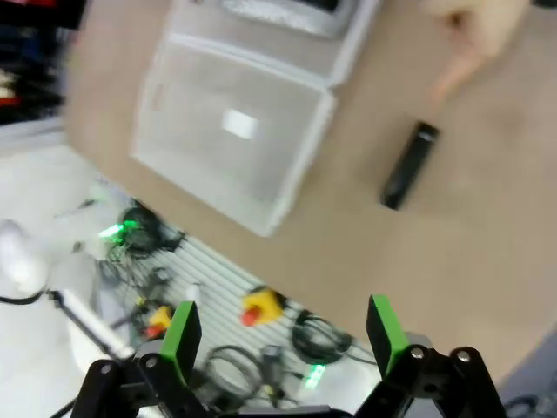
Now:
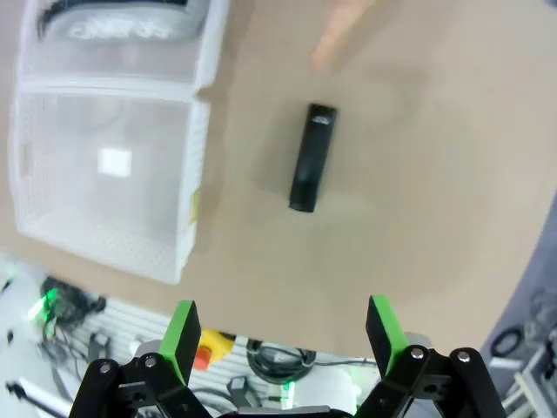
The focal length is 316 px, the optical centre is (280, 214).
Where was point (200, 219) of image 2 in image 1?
[300, 191]
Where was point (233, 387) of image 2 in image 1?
[265, 353]
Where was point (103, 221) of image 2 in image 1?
[212, 170]
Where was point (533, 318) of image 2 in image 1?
[549, 394]
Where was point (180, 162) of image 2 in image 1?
[298, 140]
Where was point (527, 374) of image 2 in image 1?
out of view
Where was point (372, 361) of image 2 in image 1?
hidden
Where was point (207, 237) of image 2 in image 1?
[301, 208]
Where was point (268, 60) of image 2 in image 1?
[392, 78]
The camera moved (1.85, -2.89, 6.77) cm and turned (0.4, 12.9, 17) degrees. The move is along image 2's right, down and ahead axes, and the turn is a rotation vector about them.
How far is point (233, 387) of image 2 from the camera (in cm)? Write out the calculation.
Match in image 1: (265, 353)
Lens distortion: too large to triangulate
Depth by eye ≈ 65.3 cm
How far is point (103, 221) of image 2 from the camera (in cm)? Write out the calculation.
Match in image 1: (212, 170)
Lens distortion: too large to triangulate
Depth by eye ≈ 42.4 cm
